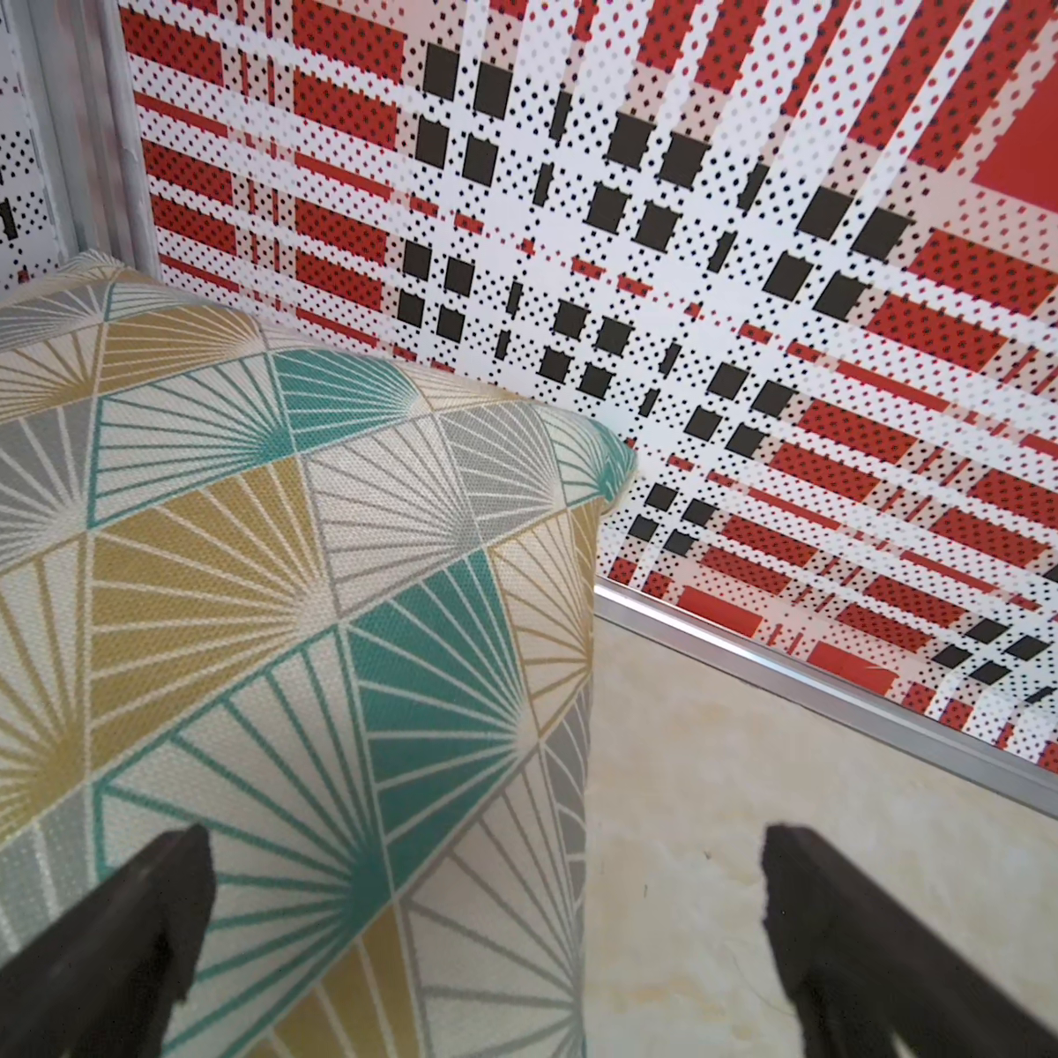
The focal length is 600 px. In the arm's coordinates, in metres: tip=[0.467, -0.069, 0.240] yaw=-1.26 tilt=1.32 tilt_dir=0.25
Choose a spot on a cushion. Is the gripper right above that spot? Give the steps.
Cushion: at (85, 595)
Spot straight below the gripper: (401, 989)
Offset right in the image ≈ -0.105 m
Offset up in the image ≈ 0.079 m
Image right, in the arm's axes = (cos(yaw), sin(yaw)) = (cos(-1.26), sin(-1.26)) = (0.306, -0.952)
Image up, in the arm's axes = (-sin(yaw), cos(yaw)) = (0.952, 0.306)
Move = offset right × image right + offset up × image up = -0.105 × (0.306, -0.952) + 0.079 × (0.952, 0.306) = (0.043, 0.124) m
Target = tip + move = (0.467, -0.069) + (0.043, 0.124) = (0.510, 0.055) m
Distance to move = √(0.043² + 0.124²) = 0.131 m
Lined up (within 0.02 m)? 0.131 ≥ 0.02, so no
